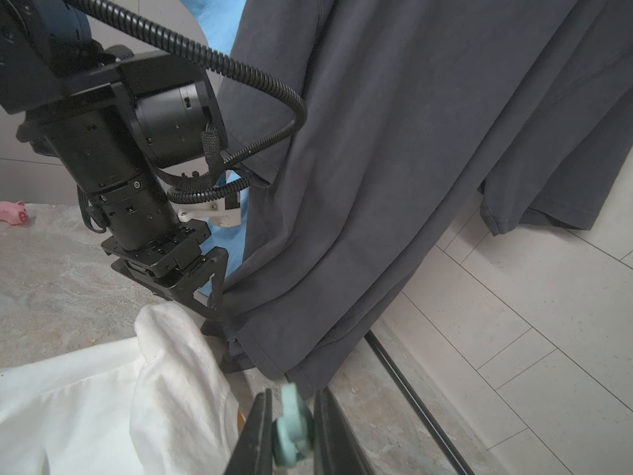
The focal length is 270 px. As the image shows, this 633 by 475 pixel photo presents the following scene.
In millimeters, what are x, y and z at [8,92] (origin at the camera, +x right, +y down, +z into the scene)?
(-163, -72, 131)

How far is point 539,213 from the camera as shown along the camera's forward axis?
40.7 centimetres

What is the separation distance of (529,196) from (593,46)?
0.470ft

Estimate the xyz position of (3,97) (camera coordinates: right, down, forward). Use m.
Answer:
(-0.167, -0.070, 0.131)

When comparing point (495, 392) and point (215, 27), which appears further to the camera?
point (495, 392)

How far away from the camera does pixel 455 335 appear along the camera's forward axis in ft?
1.67

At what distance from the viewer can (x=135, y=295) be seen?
0.41 meters

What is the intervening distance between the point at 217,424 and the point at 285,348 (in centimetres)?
15.9

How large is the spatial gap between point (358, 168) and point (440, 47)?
13.2 cm

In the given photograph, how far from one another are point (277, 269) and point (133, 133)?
0.883ft

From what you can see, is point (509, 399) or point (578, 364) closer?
point (578, 364)

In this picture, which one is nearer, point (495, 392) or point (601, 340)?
point (601, 340)

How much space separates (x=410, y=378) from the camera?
53.4 centimetres

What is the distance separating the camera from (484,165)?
333 mm

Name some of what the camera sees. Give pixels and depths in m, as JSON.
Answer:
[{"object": "dark t-shirt", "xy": [397, 164], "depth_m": 0.338}, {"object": "mint green clothespin", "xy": [290, 431], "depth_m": 0.069}]

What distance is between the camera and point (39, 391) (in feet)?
0.69

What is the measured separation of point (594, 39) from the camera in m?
0.30

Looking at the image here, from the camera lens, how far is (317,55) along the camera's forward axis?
0.30 m
